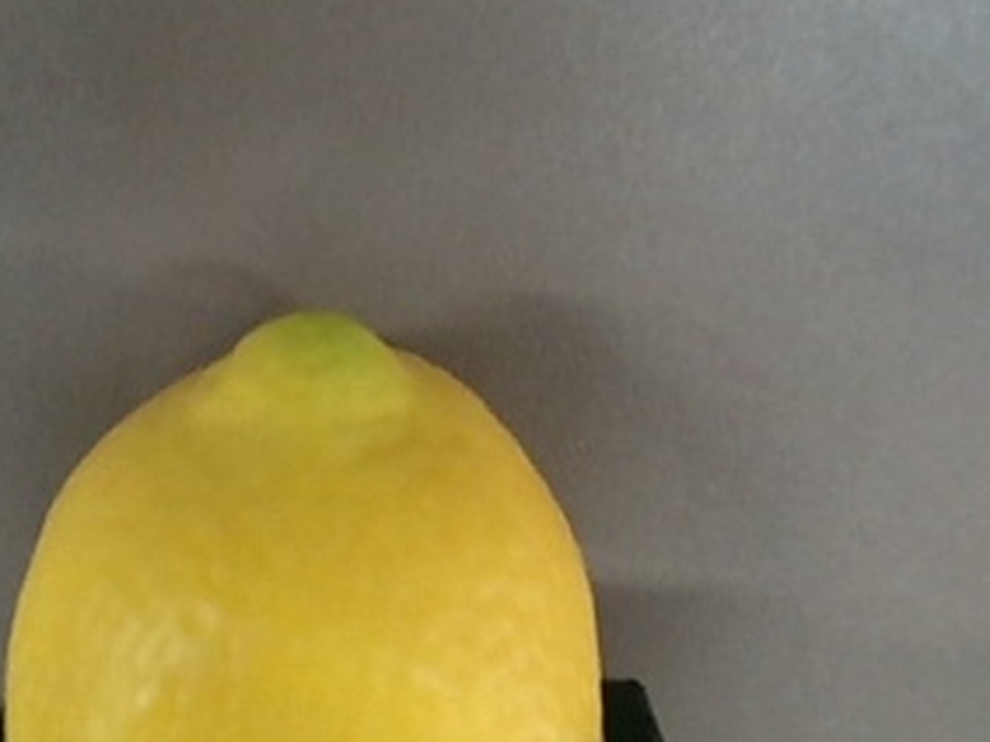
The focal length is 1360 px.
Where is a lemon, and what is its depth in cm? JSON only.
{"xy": [302, 708], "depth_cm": 11.5}
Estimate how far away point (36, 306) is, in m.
0.162
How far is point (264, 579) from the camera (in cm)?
11.8
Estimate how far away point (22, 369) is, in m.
0.163
